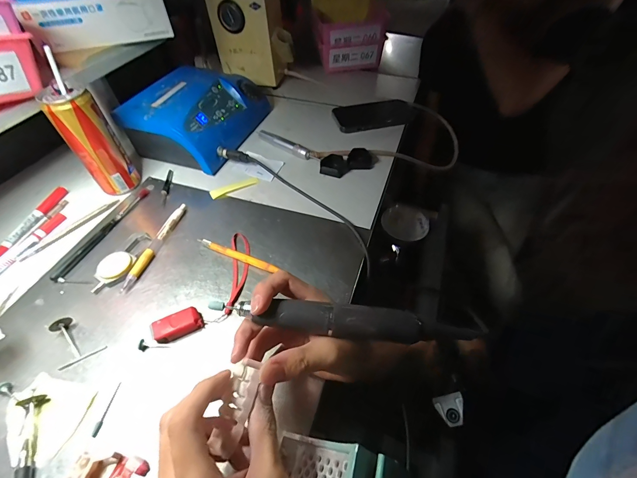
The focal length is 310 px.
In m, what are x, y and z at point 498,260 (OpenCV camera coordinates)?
(0.434, 0.051, 0.737)

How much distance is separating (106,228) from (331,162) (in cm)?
33.5

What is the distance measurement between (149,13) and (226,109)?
16.4 centimetres

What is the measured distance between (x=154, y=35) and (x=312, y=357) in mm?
540

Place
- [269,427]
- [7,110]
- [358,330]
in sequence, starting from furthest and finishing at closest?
1. [7,110]
2. [358,330]
3. [269,427]

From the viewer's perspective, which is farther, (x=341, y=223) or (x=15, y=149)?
(x=15, y=149)

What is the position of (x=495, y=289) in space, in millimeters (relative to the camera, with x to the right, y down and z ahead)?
(416, 118, 716)

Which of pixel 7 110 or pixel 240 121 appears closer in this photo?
pixel 7 110

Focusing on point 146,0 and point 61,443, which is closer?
point 61,443

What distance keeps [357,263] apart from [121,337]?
0.267m

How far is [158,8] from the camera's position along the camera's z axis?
0.454 m

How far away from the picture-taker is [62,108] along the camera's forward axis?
364 millimetres

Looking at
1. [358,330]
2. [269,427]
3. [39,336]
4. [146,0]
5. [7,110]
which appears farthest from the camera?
[146,0]

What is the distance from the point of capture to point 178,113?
0.470m

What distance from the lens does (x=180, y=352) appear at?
30.6 centimetres

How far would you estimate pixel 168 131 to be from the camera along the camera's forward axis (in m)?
0.446

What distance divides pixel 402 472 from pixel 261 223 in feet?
1.108

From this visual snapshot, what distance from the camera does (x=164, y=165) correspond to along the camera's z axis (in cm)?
50.7

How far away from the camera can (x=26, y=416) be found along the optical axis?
0.267 meters

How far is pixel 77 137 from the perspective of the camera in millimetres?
392

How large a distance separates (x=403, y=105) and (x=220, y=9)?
0.397 meters

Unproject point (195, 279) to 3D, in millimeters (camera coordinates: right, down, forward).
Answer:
(-144, 48, 360)

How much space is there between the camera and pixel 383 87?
74.7 cm
